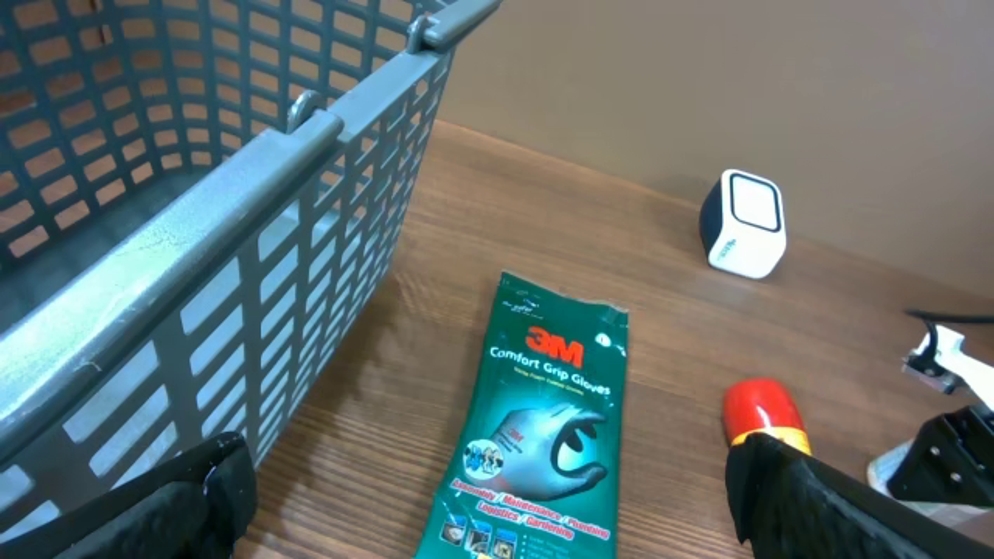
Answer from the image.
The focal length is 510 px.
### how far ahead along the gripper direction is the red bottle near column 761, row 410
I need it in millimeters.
270 mm.

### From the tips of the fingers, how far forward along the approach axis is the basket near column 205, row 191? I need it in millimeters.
41 mm.

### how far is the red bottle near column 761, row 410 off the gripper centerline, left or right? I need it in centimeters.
23 cm right.

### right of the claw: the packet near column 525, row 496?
Yes.

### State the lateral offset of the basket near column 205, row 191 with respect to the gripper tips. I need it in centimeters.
7 cm left.

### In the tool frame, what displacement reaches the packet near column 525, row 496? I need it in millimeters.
19 mm right, then 222 mm down, then 183 mm forward.

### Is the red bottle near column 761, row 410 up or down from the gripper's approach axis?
Down.

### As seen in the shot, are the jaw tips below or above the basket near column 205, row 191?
Below.

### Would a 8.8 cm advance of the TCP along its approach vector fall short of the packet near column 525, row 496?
Yes.

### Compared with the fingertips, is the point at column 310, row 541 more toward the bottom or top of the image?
Bottom.

